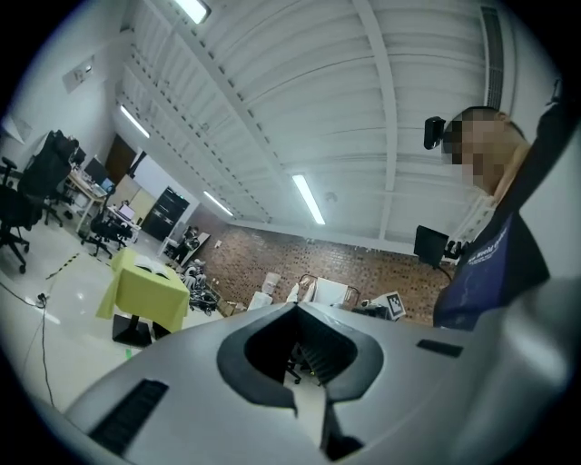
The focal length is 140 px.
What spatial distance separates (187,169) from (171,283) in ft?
13.764

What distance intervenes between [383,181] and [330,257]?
5.925 ft

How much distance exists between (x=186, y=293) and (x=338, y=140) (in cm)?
239.3

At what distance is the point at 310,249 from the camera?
3208 millimetres

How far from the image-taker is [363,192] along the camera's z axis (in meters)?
2.051

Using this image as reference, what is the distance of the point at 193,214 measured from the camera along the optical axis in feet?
26.725

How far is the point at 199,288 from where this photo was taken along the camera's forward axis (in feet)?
10.151

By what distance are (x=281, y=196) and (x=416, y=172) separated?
8.584 feet

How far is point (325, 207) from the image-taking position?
9.405ft

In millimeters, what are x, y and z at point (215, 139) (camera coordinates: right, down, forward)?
(-1548, -1870, 2150)

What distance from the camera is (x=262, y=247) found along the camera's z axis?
3.893m

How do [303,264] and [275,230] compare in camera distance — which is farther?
[275,230]

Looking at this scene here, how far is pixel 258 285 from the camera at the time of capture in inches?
129.00

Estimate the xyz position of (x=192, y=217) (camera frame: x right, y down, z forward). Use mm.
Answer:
(-7029, -1179, 8085)

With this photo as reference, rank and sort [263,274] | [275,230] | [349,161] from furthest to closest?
[275,230], [263,274], [349,161]

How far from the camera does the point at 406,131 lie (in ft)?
3.455

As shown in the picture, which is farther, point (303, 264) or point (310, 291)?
point (303, 264)

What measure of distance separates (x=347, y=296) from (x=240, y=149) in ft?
10.610

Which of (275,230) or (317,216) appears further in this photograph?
(275,230)

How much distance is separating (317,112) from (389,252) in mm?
2688

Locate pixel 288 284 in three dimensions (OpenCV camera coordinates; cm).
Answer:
(-14.6, 112.8, 297.8)

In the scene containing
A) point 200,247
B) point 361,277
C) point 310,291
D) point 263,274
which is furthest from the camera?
point 200,247

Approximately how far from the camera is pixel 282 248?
11.739ft
